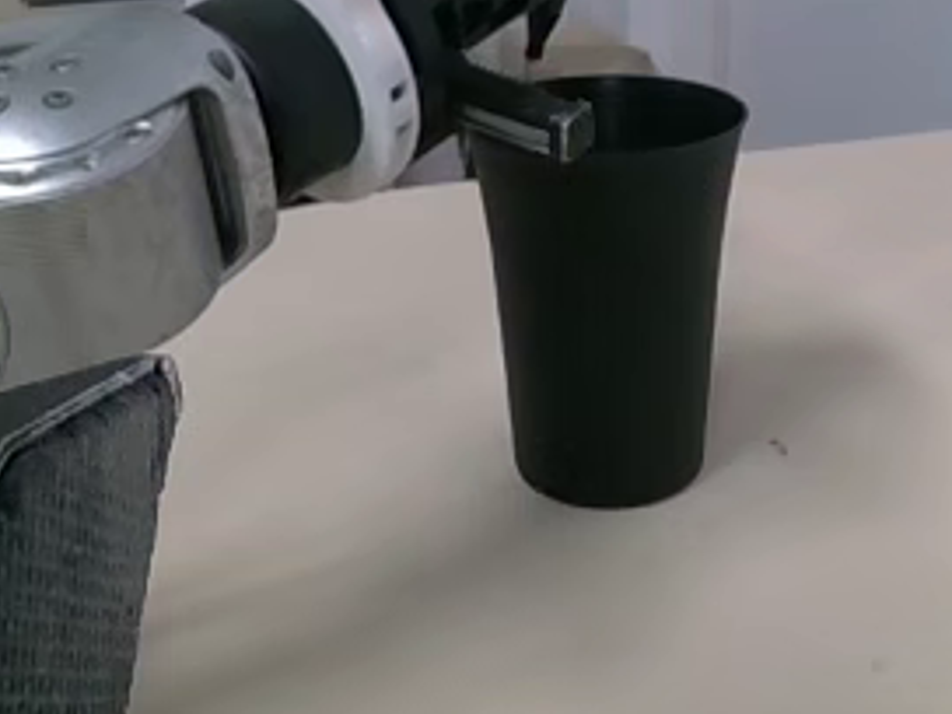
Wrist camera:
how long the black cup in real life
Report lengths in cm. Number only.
12.8
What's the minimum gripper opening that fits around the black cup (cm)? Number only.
6.3
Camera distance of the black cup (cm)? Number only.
37.4
